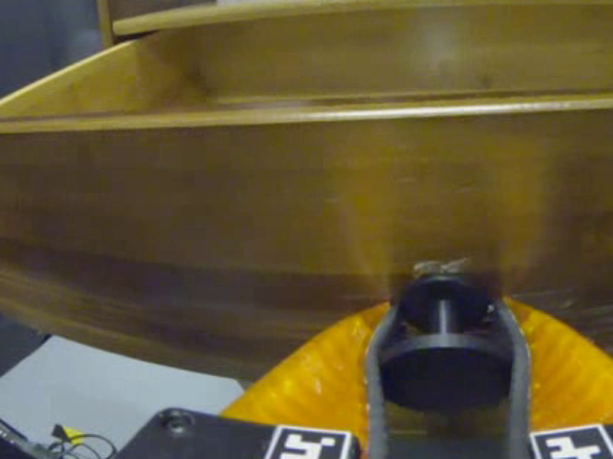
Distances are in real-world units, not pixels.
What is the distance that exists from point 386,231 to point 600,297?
7.5 centimetres

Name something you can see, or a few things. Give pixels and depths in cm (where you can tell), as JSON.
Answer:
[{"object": "dark round knob", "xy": [444, 341]}, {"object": "wooden drawer", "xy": [441, 200], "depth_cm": 12.4}]

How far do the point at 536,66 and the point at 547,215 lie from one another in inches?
11.98

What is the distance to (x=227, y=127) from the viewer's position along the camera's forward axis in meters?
0.128

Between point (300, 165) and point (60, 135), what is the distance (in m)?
0.093

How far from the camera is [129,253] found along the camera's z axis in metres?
0.169

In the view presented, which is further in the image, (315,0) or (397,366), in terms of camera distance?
(315,0)

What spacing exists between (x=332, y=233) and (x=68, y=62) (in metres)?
1.235

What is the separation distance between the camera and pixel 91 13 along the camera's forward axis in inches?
38.87

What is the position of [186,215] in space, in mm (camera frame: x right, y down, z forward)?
(-39, -3, 150)

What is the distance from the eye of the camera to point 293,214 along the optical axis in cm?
13.8

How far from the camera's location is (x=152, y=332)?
19.4cm

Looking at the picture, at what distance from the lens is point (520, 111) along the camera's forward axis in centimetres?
10.4

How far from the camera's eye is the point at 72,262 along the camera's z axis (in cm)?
18.6

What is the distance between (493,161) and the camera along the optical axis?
11.4 cm

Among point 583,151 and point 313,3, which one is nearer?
point 583,151

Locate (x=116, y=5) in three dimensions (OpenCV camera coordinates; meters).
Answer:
(-0.182, -0.200, 0.343)

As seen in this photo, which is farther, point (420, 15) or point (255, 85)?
point (255, 85)
